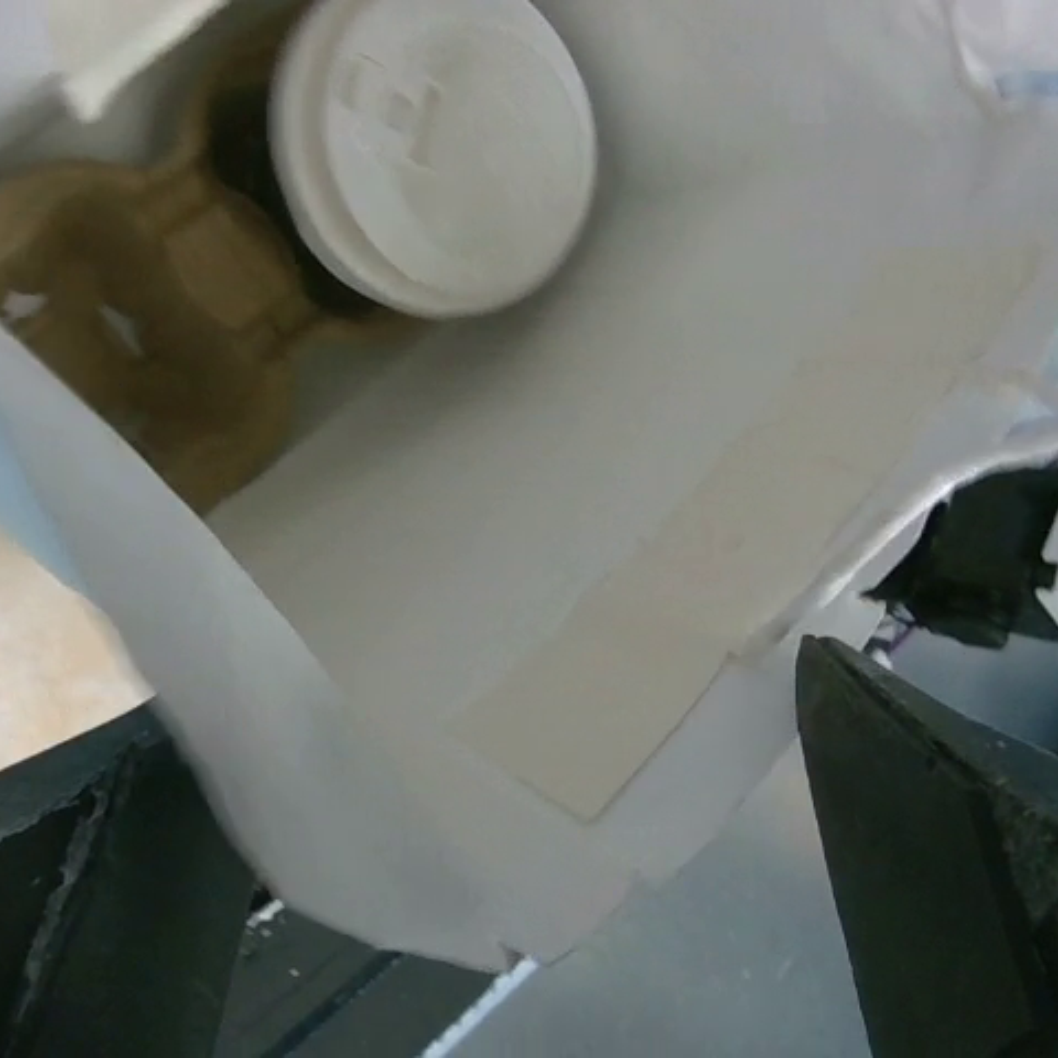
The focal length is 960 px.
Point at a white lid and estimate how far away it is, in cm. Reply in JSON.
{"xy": [430, 100], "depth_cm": 24.1}
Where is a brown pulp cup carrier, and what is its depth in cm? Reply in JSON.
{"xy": [157, 274], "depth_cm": 26.4}
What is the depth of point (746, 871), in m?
0.572
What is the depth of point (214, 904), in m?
0.114
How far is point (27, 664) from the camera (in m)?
0.323
